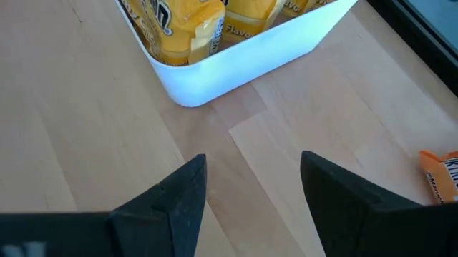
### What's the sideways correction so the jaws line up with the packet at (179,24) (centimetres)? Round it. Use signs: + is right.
-4

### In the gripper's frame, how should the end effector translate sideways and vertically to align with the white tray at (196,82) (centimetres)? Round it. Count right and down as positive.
[-3, -3]

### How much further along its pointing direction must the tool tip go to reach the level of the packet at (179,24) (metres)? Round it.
0.04

